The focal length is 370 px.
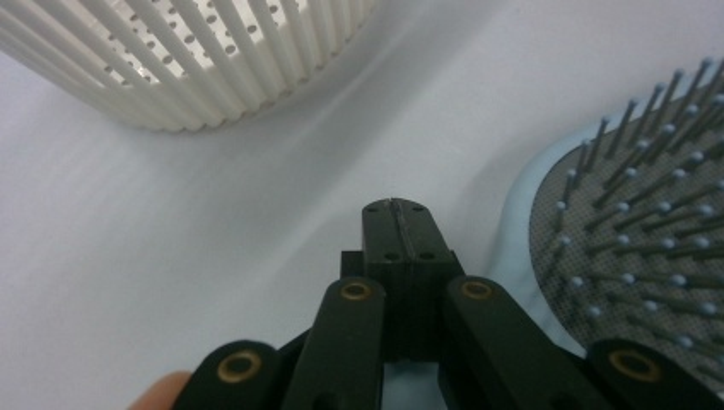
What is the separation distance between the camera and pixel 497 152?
0.130 m

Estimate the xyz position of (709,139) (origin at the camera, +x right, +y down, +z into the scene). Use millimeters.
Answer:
(111, -21, 116)

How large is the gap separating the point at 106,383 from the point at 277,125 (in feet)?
0.330

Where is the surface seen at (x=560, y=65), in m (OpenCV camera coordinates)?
(0.077, -0.053, 0.140)

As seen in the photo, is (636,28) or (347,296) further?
(636,28)

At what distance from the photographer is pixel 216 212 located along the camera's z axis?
0.427 feet

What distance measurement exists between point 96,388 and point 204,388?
91 mm

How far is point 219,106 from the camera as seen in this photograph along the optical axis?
11.8 centimetres

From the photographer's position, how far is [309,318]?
115 millimetres

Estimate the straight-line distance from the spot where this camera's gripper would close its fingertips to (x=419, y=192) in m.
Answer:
0.020

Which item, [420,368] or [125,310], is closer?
[420,368]

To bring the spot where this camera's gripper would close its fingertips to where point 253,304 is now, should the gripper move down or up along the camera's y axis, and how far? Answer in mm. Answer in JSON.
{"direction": "down", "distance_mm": 25}

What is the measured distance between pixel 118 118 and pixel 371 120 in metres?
0.091

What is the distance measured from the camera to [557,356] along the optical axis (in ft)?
0.174

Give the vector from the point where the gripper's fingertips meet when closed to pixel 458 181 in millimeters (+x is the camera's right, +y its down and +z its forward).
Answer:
(23, -14, 15)

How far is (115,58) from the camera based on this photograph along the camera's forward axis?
0.305 ft

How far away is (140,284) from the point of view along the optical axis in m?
0.123

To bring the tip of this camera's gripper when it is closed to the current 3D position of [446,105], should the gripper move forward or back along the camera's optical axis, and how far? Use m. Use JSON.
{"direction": "forward", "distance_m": 0.026}

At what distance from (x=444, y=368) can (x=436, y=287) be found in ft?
0.053

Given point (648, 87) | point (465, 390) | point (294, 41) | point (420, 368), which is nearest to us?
point (465, 390)

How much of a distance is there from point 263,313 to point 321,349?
66mm

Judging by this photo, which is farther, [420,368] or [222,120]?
[222,120]

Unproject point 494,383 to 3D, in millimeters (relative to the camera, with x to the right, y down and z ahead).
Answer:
(19, 25, 51)

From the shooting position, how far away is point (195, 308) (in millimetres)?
119

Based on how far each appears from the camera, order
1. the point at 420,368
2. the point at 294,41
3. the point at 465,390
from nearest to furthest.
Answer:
the point at 465,390
the point at 420,368
the point at 294,41

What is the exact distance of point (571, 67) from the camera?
0.140 m
